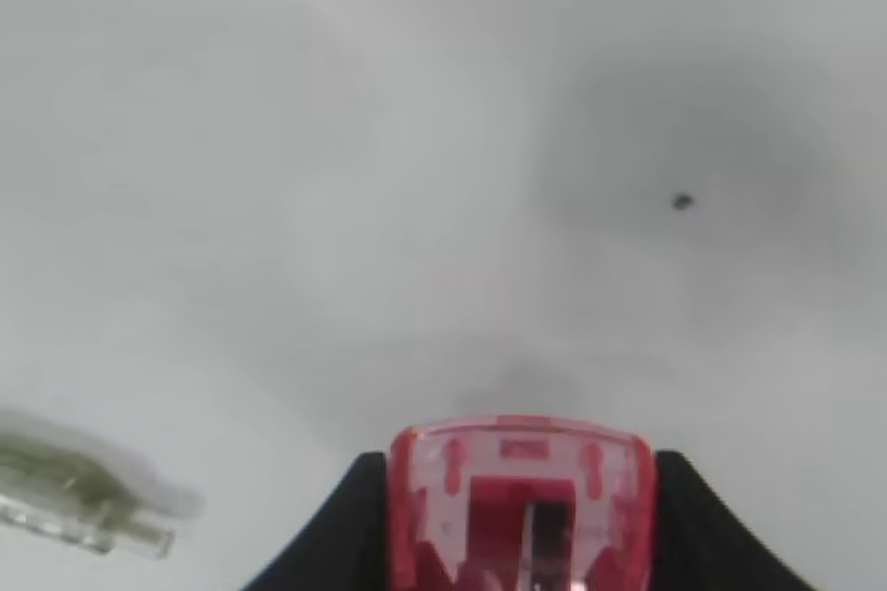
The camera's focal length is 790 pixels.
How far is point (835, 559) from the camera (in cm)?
16.8
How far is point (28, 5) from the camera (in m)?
0.128
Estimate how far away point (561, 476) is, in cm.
10.2
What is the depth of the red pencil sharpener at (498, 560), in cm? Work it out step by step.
True size ≈ 3.3 cm
Edge pixels: (389, 560), (651, 560)
Size in the image = 651 − 389 = 262 px
Distance = focal length × true size / size in the image = 790 × 3.3 / 262 = 10.0 cm
